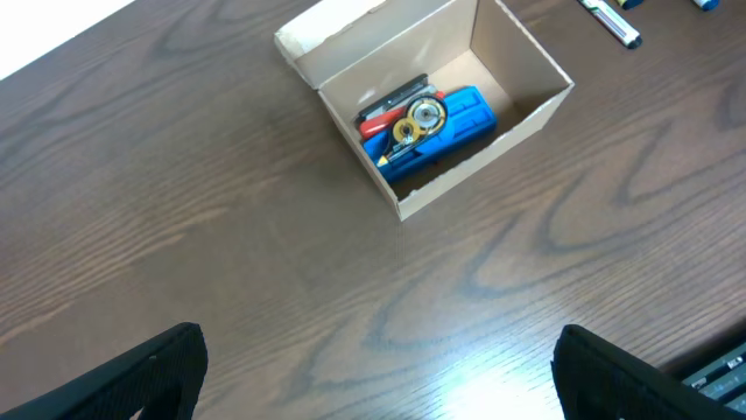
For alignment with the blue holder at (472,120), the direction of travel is right.
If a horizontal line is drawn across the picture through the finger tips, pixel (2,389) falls below it.
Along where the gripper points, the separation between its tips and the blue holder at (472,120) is 34.7 cm.
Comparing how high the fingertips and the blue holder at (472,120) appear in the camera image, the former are lower.
